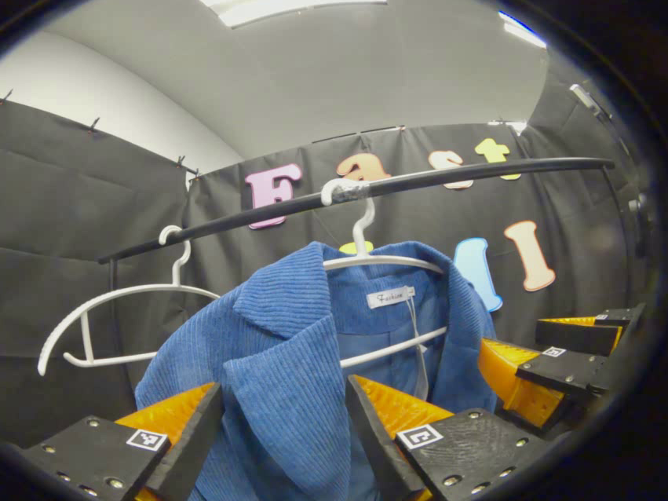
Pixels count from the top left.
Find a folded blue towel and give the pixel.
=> not in this picture
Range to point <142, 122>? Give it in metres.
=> 1.174
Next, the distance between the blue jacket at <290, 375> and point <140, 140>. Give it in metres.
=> 1.855
